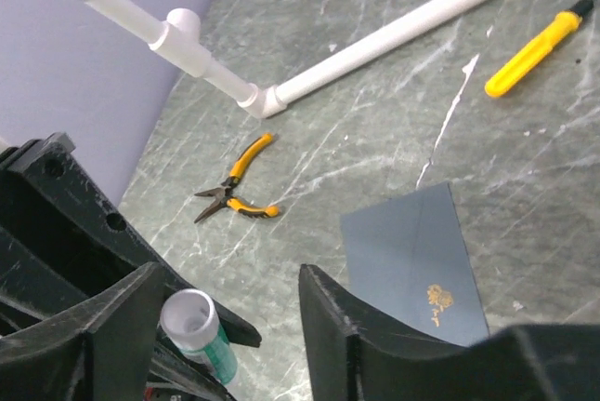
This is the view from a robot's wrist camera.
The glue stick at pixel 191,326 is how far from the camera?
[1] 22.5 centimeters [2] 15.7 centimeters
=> [2] 15.7 centimeters
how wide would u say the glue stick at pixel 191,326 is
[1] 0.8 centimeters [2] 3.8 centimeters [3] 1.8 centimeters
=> [3] 1.8 centimeters
